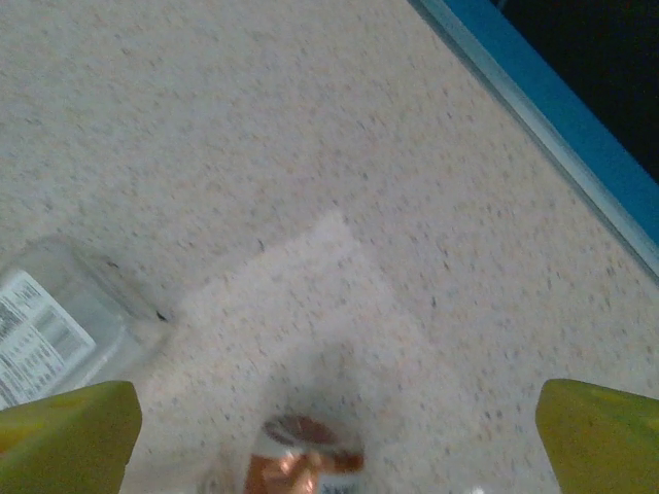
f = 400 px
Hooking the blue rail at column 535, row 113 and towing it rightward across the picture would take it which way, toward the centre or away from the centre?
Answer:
away from the centre
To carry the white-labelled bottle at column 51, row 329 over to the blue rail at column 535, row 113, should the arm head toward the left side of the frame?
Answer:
no
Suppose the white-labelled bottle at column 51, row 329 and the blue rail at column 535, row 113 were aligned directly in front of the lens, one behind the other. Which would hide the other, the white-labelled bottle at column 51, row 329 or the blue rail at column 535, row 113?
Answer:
the white-labelled bottle
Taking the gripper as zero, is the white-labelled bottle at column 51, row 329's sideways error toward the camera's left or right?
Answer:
left
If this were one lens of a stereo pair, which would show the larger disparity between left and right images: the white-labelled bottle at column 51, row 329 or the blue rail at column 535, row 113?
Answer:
the white-labelled bottle
